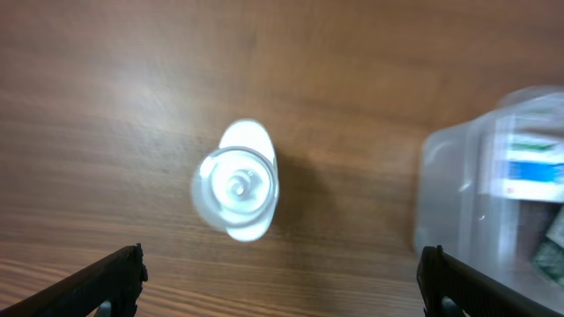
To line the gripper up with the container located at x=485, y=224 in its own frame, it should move 0.173 m right and 0.084 m down.
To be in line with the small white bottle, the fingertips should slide 0.015 m left.
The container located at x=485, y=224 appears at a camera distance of 0.242 m.
